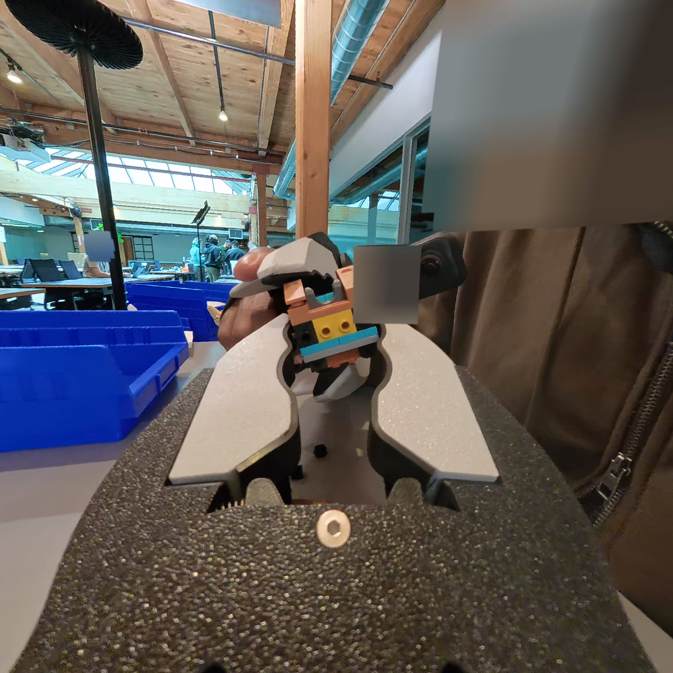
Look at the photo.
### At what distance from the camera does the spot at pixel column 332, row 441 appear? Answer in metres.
The camera is 0.295 m from the spot at pixel column 332, row 441.

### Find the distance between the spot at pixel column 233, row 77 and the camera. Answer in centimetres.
The depth is 373.6 cm.

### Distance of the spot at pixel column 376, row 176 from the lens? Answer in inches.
The spot at pixel column 376, row 176 sits about 170.7 in away.

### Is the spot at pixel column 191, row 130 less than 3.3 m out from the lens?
no

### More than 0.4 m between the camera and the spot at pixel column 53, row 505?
no

